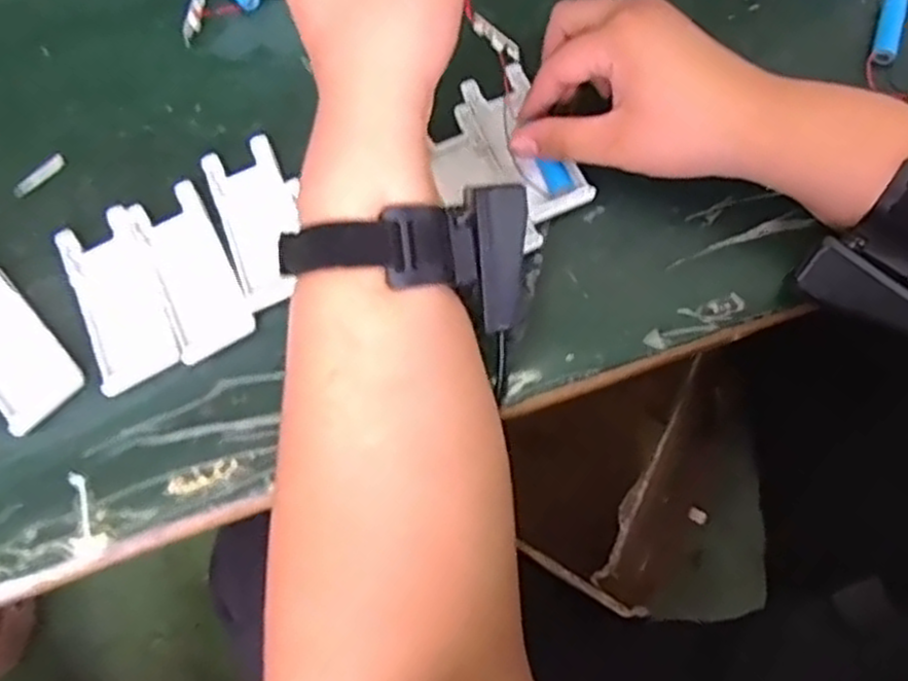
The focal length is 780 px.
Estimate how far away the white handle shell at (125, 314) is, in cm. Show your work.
Edge pixels: (111, 210), (161, 372)
Real size: about 9.2 cm
Size in pixels = sqrt((161 - 111)^2 + (372 - 210)^2) = 170 px
Depth = focal length * real size / size in pixels = 780 * 9.2 / 170 = 42.2 cm
